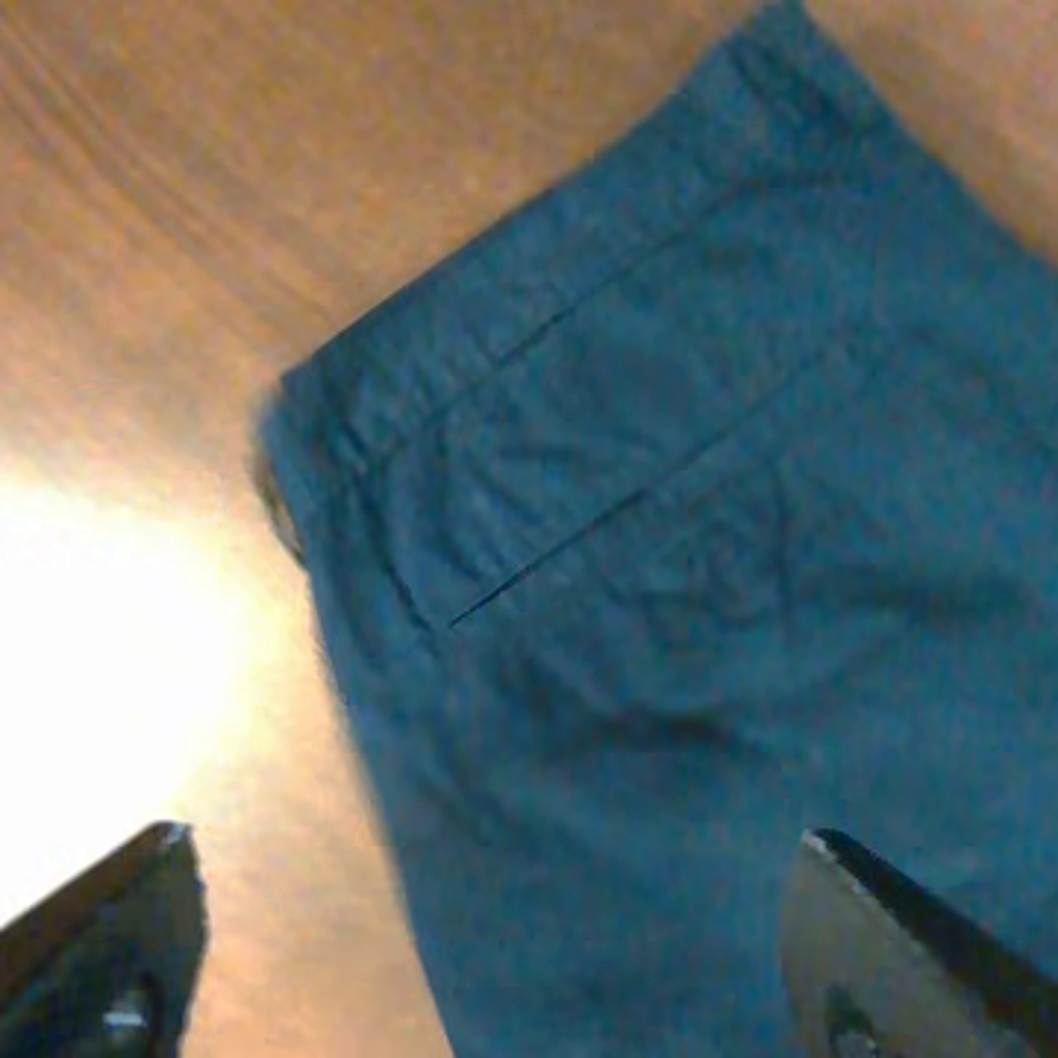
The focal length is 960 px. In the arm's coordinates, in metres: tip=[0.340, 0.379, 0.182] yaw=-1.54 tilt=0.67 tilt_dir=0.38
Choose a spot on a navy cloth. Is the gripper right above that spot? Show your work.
Navy cloth: at (803, 548)
Where the gripper would land: (668, 773)
Gap right in the image: about 0.041 m
Gap up in the image: about 0.065 m
Image right, in the arm's axes = (cos(yaw), sin(yaw)) = (cos(-1.54), sin(-1.54)) = (0.031, -1.000)
Image up, in the arm's axes = (-sin(yaw), cos(yaw)) = (1.000, 0.031)
Move = gap right * image right + gap up * image up = 0.041 * (0.031, -1.000) + 0.065 * (1.000, 0.031) = (0.066, -0.039) m
New position = tip + move = (0.340, 0.379) + (0.066, -0.039) = (0.406, 0.340) m
Length of the move = sqrt(0.066^2 + (-0.039)^2) = 0.077 m
Lined up (within 0.02 m)? 0.077 >= 0.02, so no
